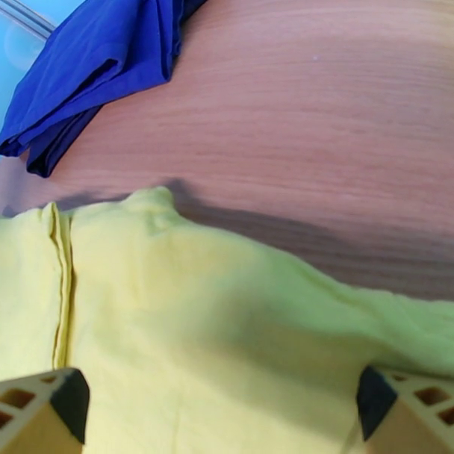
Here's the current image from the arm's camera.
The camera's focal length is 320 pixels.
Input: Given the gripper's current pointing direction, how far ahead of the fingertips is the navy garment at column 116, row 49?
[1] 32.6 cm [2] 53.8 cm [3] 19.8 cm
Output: 3
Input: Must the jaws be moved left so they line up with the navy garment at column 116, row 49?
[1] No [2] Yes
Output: 2
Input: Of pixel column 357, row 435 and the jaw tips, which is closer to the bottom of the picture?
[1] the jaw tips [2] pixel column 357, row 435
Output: 2
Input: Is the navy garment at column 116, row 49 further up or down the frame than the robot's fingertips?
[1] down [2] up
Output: 2
